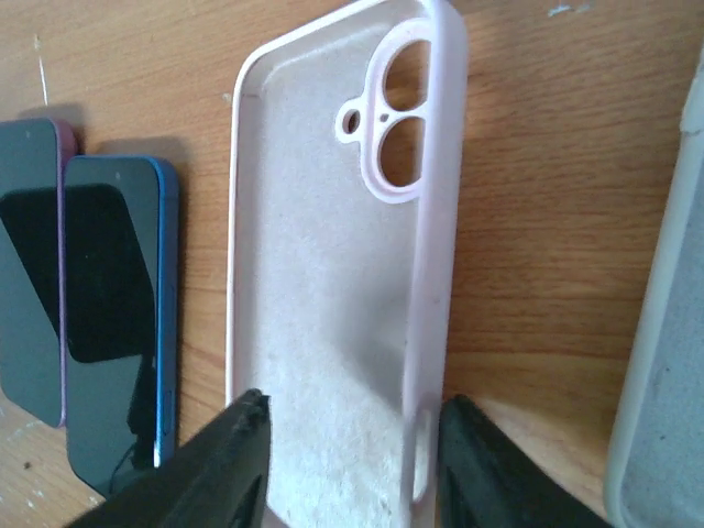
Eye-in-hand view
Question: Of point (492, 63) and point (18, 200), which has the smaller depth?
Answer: point (492, 63)

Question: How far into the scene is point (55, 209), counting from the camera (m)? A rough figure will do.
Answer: 0.19

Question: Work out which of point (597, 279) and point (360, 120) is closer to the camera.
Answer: point (597, 279)

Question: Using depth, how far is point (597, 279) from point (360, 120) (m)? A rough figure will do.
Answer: 0.07

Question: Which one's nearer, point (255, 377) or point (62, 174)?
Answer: point (255, 377)

